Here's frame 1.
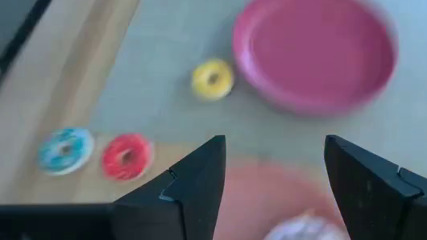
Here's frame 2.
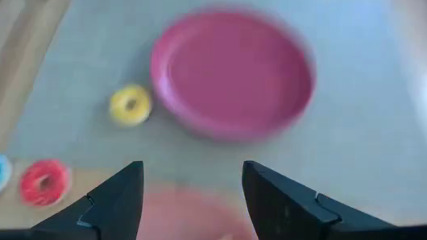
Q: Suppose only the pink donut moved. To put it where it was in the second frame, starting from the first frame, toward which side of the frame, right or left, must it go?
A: left
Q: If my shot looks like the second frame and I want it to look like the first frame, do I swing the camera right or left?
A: left
